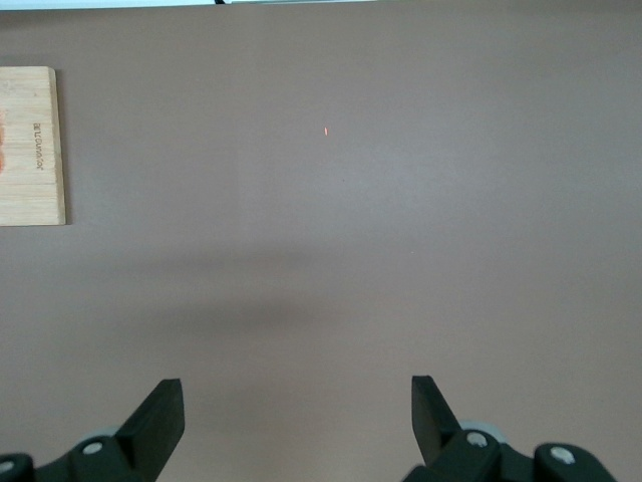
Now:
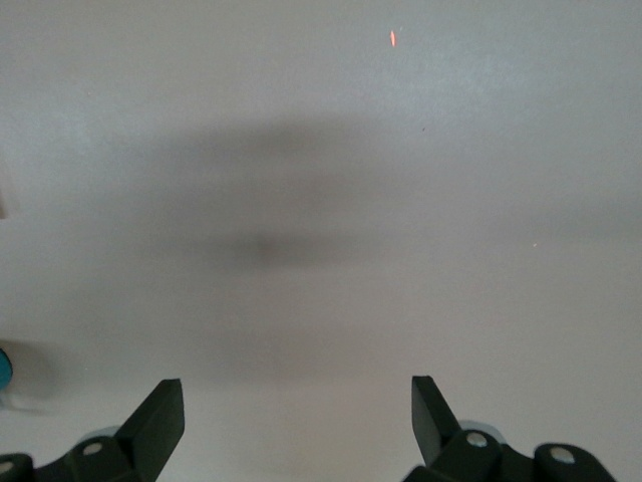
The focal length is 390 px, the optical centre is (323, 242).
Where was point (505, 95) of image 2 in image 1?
[388, 162]
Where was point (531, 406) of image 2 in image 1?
[421, 365]
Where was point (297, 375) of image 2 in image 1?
[261, 341]
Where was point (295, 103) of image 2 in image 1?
[271, 161]
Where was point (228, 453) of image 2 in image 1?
[204, 411]
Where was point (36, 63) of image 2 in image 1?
[119, 130]
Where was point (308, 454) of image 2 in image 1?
[265, 410]
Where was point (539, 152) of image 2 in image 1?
[409, 194]
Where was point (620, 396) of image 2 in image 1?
[476, 356]
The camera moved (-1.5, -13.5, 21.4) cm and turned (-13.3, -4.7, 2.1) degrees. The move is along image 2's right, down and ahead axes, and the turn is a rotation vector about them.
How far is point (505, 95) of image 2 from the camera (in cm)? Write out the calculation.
In image 1: (388, 162)
Lens distortion: small
Without the rotation = (388, 162) rotated by (13.3, 4.7, -2.1) degrees = (423, 55)
Parallax in x = 423 - 505 = -82 px
Pixels from centre = 423 - 323 = 100 px
Depth = (focal length * move right - pixels from centre * move ahead) / parallax = (390 * (-1.5) - 100 * 21.4) / (-82) = (-585 - 2140) / (-82) = -2725 / (-82) = 33.2 cm
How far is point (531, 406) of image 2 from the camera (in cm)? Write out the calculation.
In image 1: (421, 365)
Lens distortion: small
Without the rotation = (421, 365) rotated by (13.3, 4.7, -2.1) degrees = (454, 268)
Parallax in y = 268 - 406 = -138 px
Pixels from centre = 268 - 242 = 26 px
Depth = (focal length * move down - pixels from centre * move ahead) / parallax = (390 * (-13.5) - 26 * 21.4) / (-138) = (-5265 - 556.4) / (-138) = -5821.4 / (-138) = 42.2 cm
